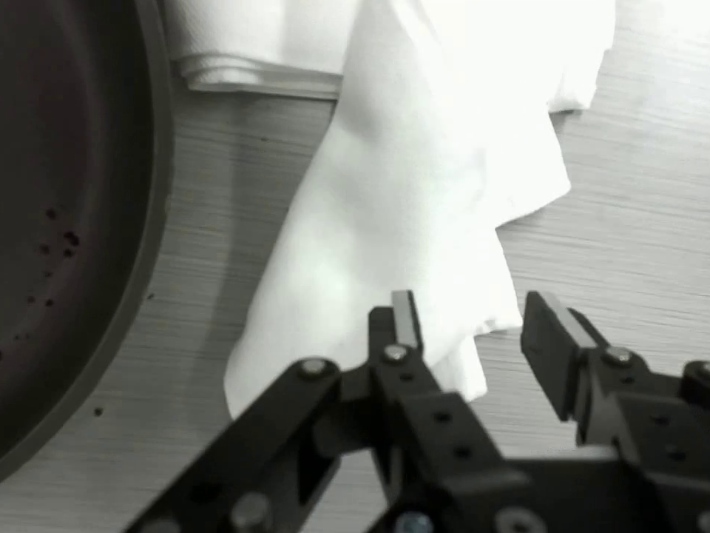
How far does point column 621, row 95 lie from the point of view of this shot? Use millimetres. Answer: 258 millimetres
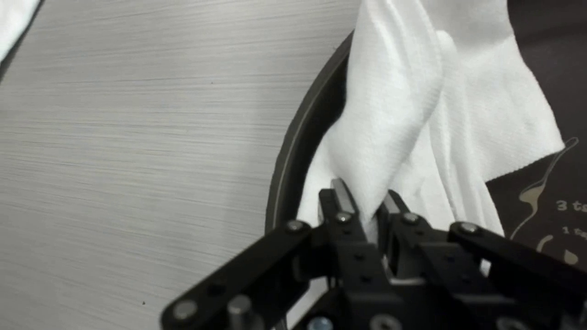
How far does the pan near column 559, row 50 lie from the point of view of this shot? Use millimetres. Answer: 180 millimetres
